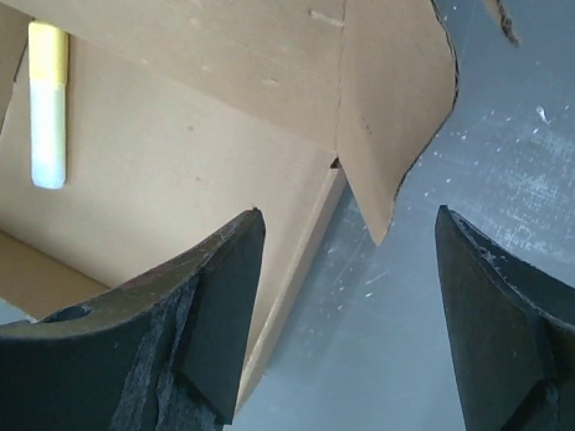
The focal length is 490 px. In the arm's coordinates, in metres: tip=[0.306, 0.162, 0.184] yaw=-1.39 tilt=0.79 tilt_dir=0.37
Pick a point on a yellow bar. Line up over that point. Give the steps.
Yellow bar: pixel (47, 42)
Going straight down, the gripper lands at: (398, 159)
Error right in the picture ≈ -0.232 m
Error up in the picture ≈ 0.073 m
Picture right, in the arm's axes = (cos(yaw), sin(yaw)) = (cos(-1.39), sin(-1.39)) = (0.180, -0.984)
Picture up, in the arm's axes = (-sin(yaw), cos(yaw)) = (0.984, 0.180)
Move = error right · picture right + error up · picture up = -0.232 · (0.180, -0.984) + 0.073 · (0.984, 0.180) = (0.030, 0.241) m
Target = tip + move = (0.306, 0.162) + (0.030, 0.241) = (0.336, 0.403) m
Length of the move = √(0.030² + 0.241²) = 0.243 m
Lined up already (within 0.02 m)? 0.243 ≥ 0.02, so no
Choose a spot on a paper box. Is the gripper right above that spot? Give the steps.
Paper box: pixel (208, 62)
Going straight down, the gripper lands at: (398, 159)
Error right in the picture ≈ -0.081 m
Error up in the picture ≈ 0.053 m
Picture right, in the arm's axes = (cos(yaw), sin(yaw)) = (cos(-1.39), sin(-1.39)) = (0.180, -0.984)
Picture up, in the arm's axes = (-sin(yaw), cos(yaw)) = (0.984, 0.180)
Move = error right · picture right + error up · picture up = -0.081 · (0.180, -0.984) + 0.053 · (0.984, 0.180) = (0.038, 0.089) m
Target = tip + move = (0.306, 0.162) + (0.038, 0.089) = (0.344, 0.251) m
Length of the move = √(0.038² + 0.089²) = 0.097 m
Lined up (within 0.02 m)? 0.097 ≥ 0.02, so no
